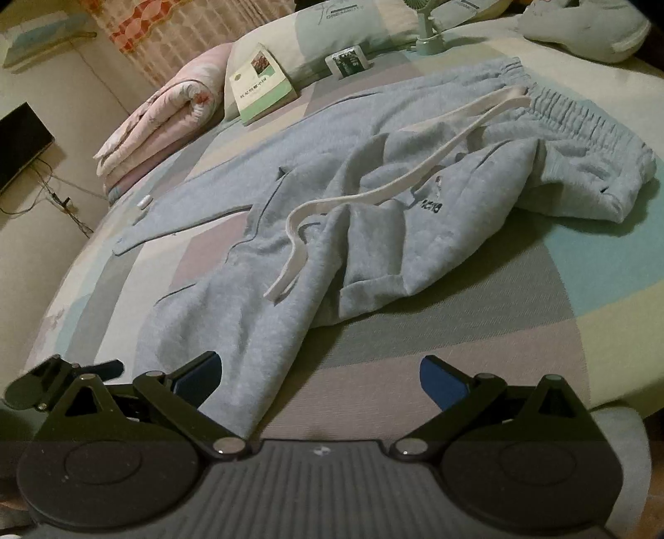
<question>What's the 3D distance the green-and-white paperback book at (260, 89) to the bed at (540, 315), in cm? Roughly is fine. Use a full sentence.</question>
<answer>From the green-and-white paperback book at (260, 89) to the bed at (540, 315) it is 84cm.</answer>
<question>So how much further back is the small dark embroidered logo at (432, 206) than the bed at (540, 315), then, in cm? Roughly is fine. Use a full sentence.</question>
<answer>The distance from the camera to the small dark embroidered logo at (432, 206) exceeds that to the bed at (540, 315) by 5cm.</answer>
<question>What depth would a depth sensor at the camera report for the surface at (234, 109), in cm? Roughly is fine. Use a full sentence.</question>
<answer>The depth of the surface at (234, 109) is 82cm.</answer>
<question>Identify the one closer to the camera: the green-and-white paperback book at (260, 89) or the surface at (323, 247). Use a full sentence.</question>
<answer>Depth-wise, of the green-and-white paperback book at (260, 89) and the surface at (323, 247), the nearer is the surface at (323, 247).</answer>
<question>The surface at (196, 235): more than 20cm from the lens or not? True or false?</question>
<answer>true</answer>
<question>From where this photo was taken, how far away is the surface at (462, 329), in cm? Roughly is fine. Use a full sentence.</question>
<answer>The distance from the camera to the surface at (462, 329) comes out to 17cm.</answer>
<question>I want the one farther from the camera, the surface at (211, 115) or the surface at (115, 238). Use a full sentence.</question>
<answer>Comparing how far the surface at (211, 115) and the surface at (115, 238) are from the camera, the farther is the surface at (211, 115).</answer>
<question>So how far is the surface at (274, 32) from the small dark embroidered logo at (432, 206), in cm? Roughly is fine. Use a full sentence.</question>
<answer>The distance separating the surface at (274, 32) and the small dark embroidered logo at (432, 206) is roughly 87cm.</answer>
